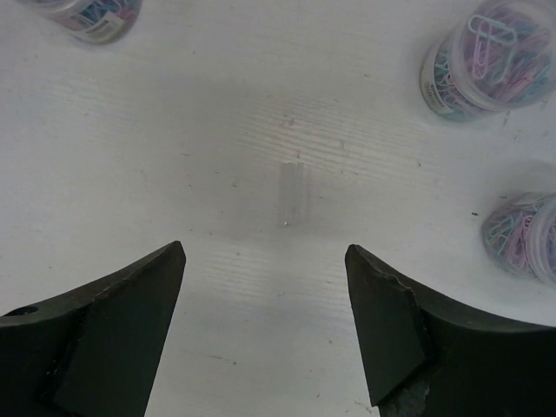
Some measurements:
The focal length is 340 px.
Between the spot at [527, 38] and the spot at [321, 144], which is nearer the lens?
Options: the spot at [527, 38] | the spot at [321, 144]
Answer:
the spot at [527, 38]
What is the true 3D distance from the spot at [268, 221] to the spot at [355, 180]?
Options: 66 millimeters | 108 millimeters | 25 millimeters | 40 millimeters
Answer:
66 millimeters
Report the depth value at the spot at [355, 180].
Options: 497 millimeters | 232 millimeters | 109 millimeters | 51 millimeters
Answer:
232 millimeters
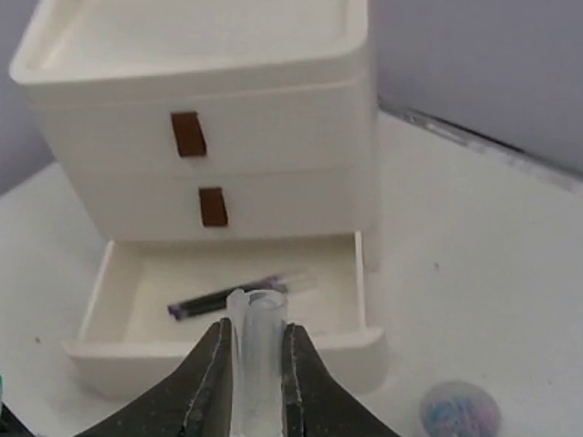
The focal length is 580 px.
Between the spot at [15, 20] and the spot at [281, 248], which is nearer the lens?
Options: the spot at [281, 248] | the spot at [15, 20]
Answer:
the spot at [281, 248]
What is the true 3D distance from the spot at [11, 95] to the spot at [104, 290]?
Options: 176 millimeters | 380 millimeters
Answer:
380 millimeters
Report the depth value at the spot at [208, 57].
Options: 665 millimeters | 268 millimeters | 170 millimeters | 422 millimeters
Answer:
422 millimeters
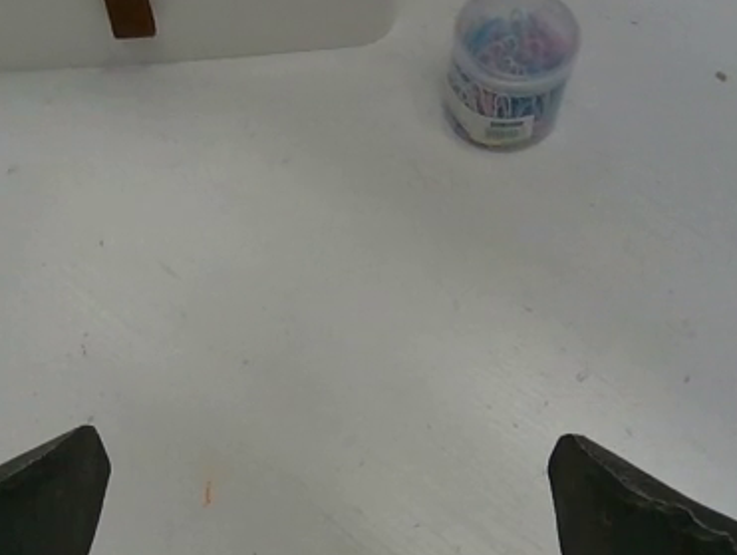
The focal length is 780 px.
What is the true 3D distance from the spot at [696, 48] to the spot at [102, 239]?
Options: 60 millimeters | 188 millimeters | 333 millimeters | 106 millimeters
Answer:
333 millimeters
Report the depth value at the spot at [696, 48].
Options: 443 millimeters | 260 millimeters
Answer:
443 millimeters
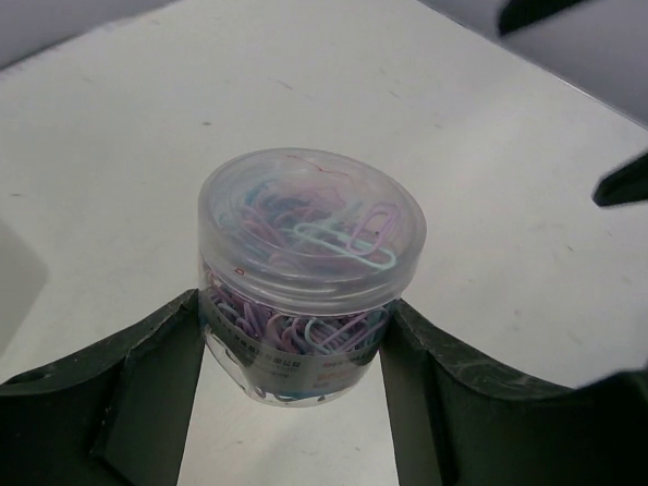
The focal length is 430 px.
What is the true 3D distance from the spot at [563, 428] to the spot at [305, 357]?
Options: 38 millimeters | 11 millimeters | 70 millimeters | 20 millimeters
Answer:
70 millimeters
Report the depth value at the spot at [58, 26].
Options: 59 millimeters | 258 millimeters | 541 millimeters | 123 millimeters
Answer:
541 millimeters
